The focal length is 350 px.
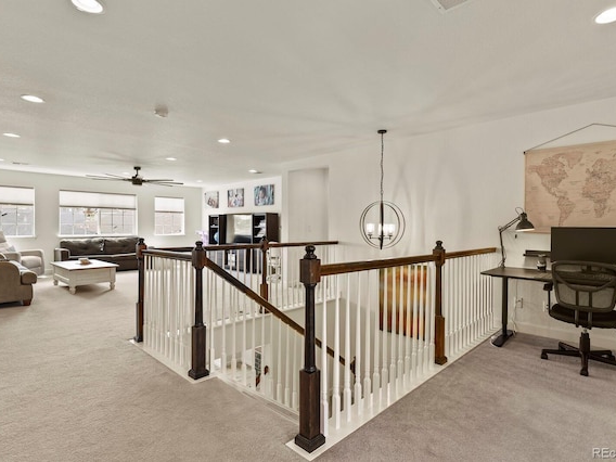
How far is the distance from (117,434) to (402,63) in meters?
3.26

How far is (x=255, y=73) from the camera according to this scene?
9.90 ft

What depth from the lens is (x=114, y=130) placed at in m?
4.80

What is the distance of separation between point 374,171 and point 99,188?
790 cm

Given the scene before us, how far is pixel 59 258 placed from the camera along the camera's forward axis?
8.36 m

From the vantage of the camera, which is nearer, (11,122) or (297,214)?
(11,122)

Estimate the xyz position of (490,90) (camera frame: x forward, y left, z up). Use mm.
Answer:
(3305, -1752, 1345)

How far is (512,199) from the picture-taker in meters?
4.10

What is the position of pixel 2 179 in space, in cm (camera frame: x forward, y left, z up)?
(827, 708, 120)

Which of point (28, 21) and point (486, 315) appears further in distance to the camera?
point (486, 315)

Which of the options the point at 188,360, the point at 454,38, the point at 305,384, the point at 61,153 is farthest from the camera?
the point at 61,153

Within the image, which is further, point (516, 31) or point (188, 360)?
point (188, 360)

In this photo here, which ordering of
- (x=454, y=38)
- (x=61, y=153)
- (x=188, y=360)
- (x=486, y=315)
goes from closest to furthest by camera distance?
(x=454, y=38) → (x=188, y=360) → (x=486, y=315) → (x=61, y=153)

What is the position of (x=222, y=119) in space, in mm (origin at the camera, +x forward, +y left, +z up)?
(4329, 1046, 1371)

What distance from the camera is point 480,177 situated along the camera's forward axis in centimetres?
435

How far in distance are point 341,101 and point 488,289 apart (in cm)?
275

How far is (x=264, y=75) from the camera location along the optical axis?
3.06 meters

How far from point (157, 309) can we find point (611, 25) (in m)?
4.26

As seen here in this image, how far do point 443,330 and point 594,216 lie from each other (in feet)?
6.95

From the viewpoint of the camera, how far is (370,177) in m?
5.59

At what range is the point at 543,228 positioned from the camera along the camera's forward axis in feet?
12.6

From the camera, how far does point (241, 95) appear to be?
11.6 feet

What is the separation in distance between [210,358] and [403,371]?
5.24 feet
